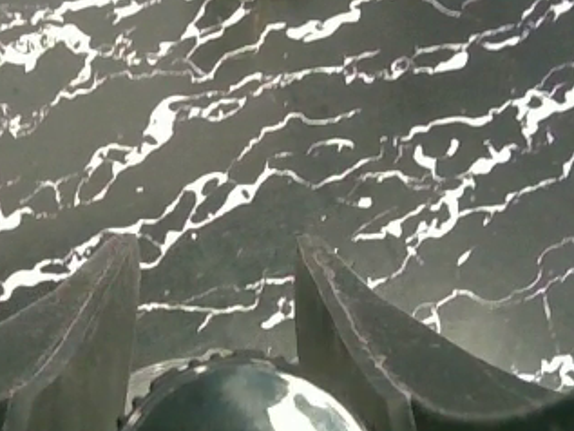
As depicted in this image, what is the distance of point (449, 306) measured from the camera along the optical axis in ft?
1.24

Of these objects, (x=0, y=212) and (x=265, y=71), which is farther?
(x=265, y=71)

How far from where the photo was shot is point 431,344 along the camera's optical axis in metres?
0.09

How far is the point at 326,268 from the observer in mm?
126

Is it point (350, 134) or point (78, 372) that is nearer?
point (78, 372)

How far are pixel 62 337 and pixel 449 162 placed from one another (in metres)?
0.35

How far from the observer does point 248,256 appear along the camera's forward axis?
370 millimetres

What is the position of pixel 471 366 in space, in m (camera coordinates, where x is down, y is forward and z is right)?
(0.018, 0.087, 0.022)

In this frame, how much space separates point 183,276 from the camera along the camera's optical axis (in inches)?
14.17

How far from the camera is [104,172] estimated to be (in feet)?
1.24

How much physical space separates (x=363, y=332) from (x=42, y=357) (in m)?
0.04

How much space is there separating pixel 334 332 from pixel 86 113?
0.33 metres

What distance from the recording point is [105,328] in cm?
10.2

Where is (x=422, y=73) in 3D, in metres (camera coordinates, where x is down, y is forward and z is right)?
(-0.088, 0.443, 0.083)

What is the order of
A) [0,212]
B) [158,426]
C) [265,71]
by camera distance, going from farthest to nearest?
[265,71], [0,212], [158,426]

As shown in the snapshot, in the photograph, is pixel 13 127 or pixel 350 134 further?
pixel 350 134

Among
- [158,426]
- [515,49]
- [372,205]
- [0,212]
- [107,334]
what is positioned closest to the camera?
[158,426]

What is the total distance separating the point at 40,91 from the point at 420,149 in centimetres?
22.2

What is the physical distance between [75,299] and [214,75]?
1.070 feet

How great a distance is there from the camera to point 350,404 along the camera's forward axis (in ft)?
0.29

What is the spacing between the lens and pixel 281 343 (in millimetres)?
353

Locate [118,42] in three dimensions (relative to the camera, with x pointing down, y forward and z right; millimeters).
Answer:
(-105, 417, -102)

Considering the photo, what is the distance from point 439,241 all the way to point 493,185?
5.2 centimetres
